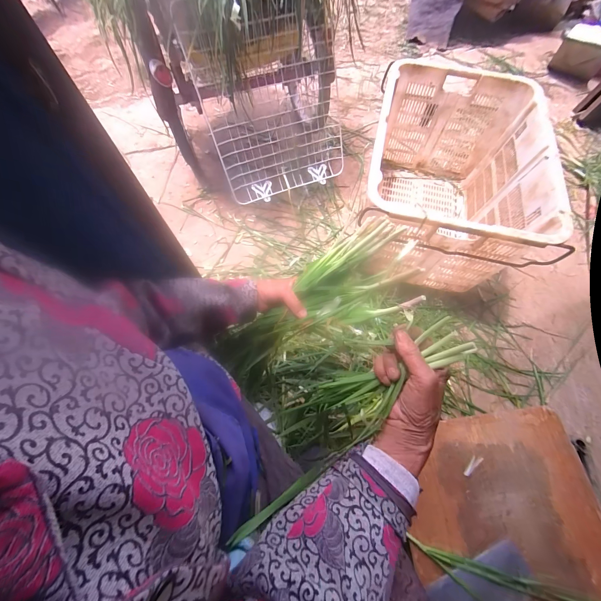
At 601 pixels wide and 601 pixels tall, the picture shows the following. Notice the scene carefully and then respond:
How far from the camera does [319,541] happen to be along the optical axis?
0.824 ft

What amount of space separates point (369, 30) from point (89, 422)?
9.182 feet

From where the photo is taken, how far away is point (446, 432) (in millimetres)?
523

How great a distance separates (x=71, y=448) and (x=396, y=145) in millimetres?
1422

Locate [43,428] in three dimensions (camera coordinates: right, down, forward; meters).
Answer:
(-0.141, 0.071, 0.147)

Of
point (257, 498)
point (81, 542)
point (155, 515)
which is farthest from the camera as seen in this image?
point (257, 498)

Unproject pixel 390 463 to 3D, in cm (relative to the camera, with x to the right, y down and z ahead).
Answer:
(9.7, 17.5, 28.6)

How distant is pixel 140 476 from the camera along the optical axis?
0.568ft

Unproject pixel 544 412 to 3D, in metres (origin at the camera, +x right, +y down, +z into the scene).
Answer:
(0.488, 0.222, 0.533)

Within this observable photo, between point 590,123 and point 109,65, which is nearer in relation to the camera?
point 590,123

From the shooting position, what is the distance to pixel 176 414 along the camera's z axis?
0.733ft

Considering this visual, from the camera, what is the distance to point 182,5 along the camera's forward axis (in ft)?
2.133

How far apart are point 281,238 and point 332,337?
50.4 cm

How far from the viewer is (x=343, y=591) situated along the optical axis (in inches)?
8.98

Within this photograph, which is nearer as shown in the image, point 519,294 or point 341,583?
point 341,583

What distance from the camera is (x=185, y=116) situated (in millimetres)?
1369

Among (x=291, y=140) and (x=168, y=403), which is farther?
(x=291, y=140)

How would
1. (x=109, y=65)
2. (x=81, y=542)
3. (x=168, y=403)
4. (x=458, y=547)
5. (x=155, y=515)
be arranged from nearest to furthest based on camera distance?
(x=81, y=542), (x=155, y=515), (x=168, y=403), (x=458, y=547), (x=109, y=65)

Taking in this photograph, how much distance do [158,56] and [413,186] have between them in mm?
1030

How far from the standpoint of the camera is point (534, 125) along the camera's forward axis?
85.8 centimetres

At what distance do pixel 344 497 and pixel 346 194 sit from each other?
1.142 meters

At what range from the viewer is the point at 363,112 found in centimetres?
142.4

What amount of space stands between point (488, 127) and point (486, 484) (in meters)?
1.210
